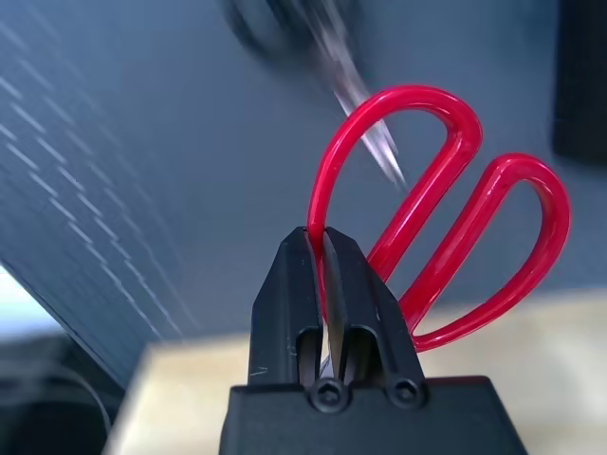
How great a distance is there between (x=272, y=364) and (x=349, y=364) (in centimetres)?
2.3

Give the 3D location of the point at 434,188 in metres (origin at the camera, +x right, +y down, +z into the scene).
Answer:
(0.041, -0.013, 0.118)

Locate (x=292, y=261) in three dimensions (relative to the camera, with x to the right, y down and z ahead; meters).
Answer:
(-0.003, 0.009, 0.107)

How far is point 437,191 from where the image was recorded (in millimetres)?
118

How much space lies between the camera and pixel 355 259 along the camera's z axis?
10.9cm

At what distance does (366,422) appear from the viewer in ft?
0.21

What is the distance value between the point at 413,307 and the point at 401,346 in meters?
0.05

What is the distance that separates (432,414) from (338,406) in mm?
16

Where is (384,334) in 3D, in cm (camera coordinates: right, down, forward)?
(1.8, 2.3, 8.2)

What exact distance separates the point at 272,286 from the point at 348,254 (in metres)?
0.03

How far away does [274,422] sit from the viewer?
0.199ft

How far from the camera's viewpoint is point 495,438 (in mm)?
61

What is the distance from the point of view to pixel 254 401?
0.06 metres

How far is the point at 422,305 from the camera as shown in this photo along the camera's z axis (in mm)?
124

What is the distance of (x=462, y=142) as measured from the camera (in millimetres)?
117

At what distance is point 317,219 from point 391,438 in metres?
0.08

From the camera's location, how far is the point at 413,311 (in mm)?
125
